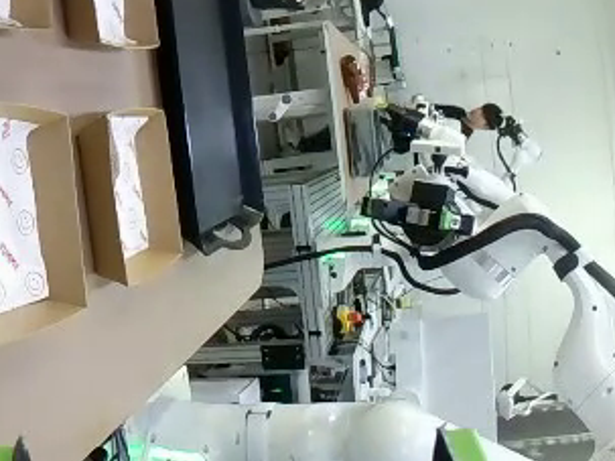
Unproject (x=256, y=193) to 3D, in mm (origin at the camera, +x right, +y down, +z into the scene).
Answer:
(-71, -51, 1030)

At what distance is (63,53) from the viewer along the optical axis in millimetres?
557

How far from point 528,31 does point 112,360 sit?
439.4 cm

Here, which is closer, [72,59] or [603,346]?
[72,59]

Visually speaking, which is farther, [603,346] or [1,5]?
[603,346]

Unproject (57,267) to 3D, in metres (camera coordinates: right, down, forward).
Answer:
(-0.181, 0.027, 0.513)

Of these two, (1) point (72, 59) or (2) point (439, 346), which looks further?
(2) point (439, 346)

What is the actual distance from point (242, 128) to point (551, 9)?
3986mm

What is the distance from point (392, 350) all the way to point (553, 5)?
9.020ft

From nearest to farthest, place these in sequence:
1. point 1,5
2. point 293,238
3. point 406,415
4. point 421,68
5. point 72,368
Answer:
1. point 1,5
2. point 72,368
3. point 406,415
4. point 293,238
5. point 421,68

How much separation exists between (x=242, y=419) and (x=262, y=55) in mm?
2853

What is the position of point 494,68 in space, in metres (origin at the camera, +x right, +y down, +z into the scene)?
(1.209, -1.026, 4.535)

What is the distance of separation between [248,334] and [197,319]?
6.016 ft

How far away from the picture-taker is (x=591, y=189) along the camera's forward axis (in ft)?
15.07

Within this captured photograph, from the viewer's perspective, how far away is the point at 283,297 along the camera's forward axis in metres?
2.52

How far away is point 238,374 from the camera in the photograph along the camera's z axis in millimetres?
2587

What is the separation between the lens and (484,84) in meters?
4.57

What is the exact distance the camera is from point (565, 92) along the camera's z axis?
176.93 inches

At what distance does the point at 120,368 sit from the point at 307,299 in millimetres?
1845

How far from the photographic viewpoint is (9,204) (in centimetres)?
47.2

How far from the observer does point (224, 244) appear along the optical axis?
0.85 metres

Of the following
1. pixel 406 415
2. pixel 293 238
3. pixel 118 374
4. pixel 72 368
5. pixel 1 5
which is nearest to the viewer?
pixel 1 5

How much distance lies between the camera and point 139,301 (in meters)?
0.67
